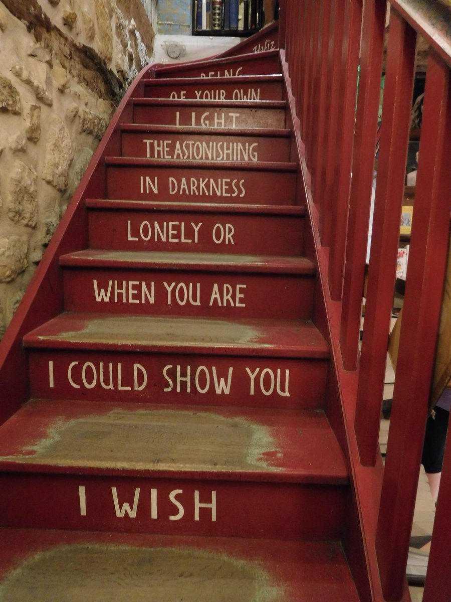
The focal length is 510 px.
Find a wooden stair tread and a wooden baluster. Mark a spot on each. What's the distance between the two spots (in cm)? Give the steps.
Wooden stair tread: pixel (182, 334), depth ≈ 128.8 cm
Wooden baluster: pixel (386, 229), depth ≈ 94.2 cm
Offset across the image ≈ 46.2 cm
Depth offset = 128.8 - 94.2 = 34.6 cm
Straight-line distance = √(offset across the image² + depth offset²) = √(46.2² + 34.6²) = 57.7 cm
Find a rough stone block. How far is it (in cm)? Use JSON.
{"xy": [57, 154], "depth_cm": 151.0}
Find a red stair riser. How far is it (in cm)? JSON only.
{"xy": [178, 377], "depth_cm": 126.1}
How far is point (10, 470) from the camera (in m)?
1.05
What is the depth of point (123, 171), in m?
1.77
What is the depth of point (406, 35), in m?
0.90
